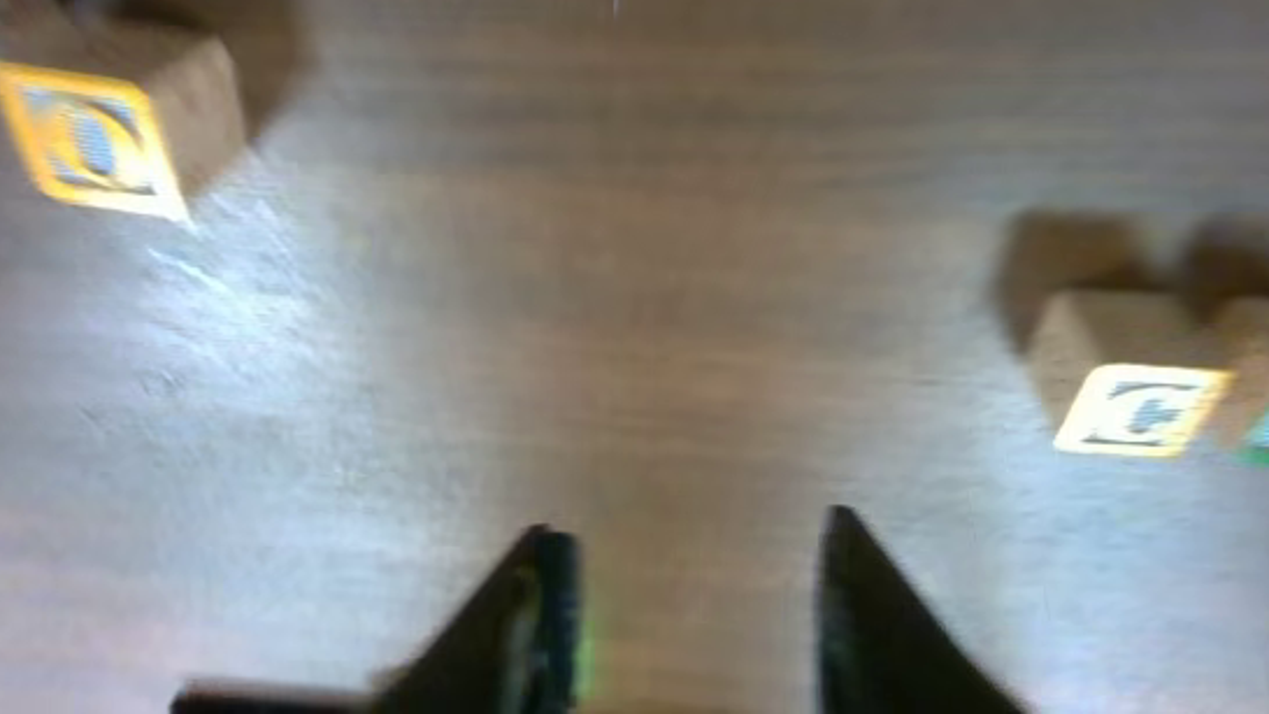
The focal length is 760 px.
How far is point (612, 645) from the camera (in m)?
0.329
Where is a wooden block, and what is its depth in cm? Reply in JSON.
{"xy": [1130, 375], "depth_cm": 18.8}
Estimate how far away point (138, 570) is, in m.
0.319
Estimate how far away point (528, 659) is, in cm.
7.8
